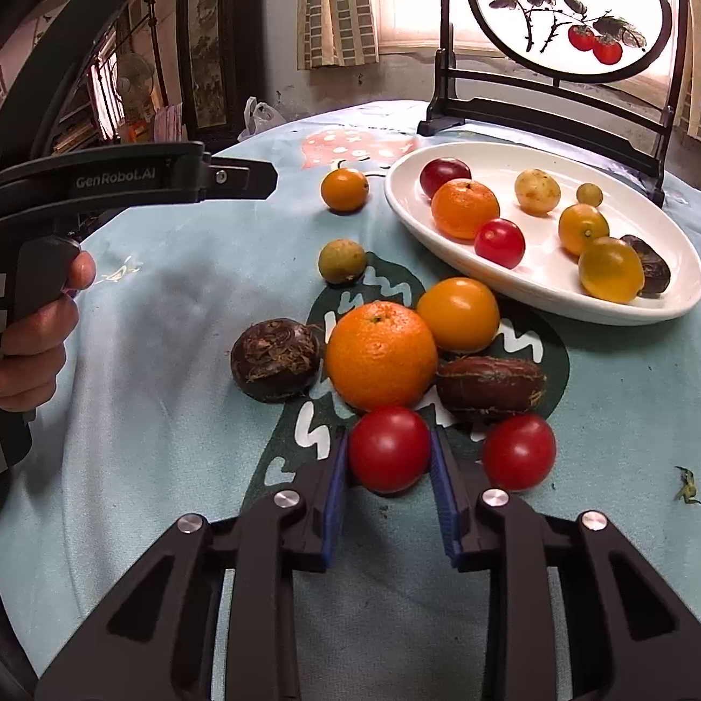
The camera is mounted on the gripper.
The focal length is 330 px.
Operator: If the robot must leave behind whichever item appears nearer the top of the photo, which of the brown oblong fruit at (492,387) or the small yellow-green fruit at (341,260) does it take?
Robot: the brown oblong fruit
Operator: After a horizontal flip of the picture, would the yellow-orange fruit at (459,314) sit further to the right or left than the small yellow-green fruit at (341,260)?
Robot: left
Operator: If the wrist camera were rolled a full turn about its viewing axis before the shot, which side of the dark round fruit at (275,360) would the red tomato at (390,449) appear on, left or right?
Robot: right
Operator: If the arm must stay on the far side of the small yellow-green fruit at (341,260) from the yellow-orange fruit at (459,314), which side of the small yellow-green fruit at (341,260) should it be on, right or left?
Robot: left
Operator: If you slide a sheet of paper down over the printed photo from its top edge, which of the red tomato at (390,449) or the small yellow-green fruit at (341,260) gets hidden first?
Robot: the small yellow-green fruit
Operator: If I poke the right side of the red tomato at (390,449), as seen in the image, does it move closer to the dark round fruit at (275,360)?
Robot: yes
